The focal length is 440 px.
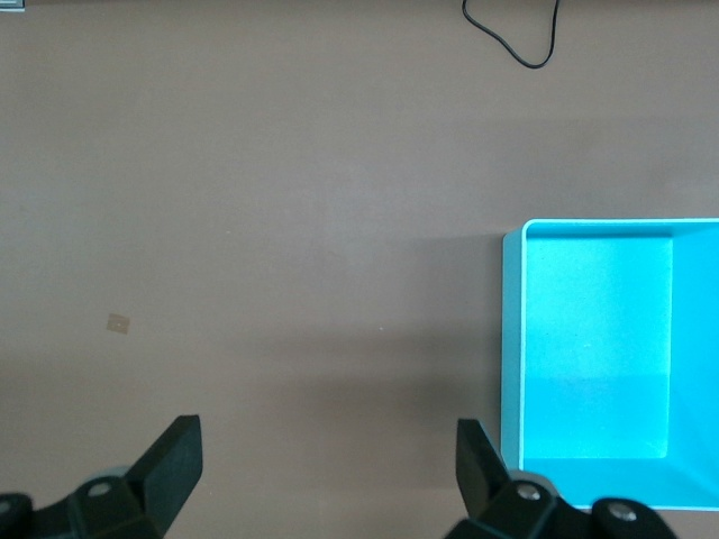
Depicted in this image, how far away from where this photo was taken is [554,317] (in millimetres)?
569

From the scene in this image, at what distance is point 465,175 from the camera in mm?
568

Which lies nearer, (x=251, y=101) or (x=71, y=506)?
(x=71, y=506)

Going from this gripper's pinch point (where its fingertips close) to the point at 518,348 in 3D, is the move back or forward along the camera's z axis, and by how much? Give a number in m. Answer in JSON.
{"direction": "forward", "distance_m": 0.323}

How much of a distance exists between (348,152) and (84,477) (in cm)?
57.2

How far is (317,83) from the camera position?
569 mm

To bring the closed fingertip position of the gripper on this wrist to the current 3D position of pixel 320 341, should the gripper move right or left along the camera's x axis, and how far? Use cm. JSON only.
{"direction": "left", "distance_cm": 4.4}

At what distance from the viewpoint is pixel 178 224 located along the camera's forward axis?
0.579 m

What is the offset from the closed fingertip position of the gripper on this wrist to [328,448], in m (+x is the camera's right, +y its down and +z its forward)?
(-0.034, 0.179, 0.419)

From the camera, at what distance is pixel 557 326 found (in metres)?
0.569

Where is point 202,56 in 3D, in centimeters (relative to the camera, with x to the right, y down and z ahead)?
(-21.1, -28.5, 57.2)

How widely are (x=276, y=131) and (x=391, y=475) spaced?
483mm

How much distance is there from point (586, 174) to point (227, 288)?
0.497 metres

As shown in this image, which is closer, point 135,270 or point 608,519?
point 608,519

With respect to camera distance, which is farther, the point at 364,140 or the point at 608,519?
the point at 364,140

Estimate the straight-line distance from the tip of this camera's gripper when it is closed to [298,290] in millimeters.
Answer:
422

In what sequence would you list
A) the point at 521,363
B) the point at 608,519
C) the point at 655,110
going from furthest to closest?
the point at 655,110 → the point at 521,363 → the point at 608,519

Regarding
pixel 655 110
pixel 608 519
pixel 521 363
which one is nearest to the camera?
pixel 608 519

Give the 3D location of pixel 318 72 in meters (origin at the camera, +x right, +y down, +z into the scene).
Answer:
(-0.057, -0.262, 0.569)

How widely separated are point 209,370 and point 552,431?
46.4 cm

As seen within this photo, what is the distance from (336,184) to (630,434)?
511 mm

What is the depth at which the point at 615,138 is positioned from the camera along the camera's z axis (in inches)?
22.15

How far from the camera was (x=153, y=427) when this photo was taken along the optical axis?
58.7cm

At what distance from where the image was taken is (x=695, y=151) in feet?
1.839

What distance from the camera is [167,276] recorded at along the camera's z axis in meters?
0.581

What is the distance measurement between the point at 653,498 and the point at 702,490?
6.6cm

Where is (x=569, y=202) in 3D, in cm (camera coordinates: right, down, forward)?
(27.1, -9.0, 56.6)
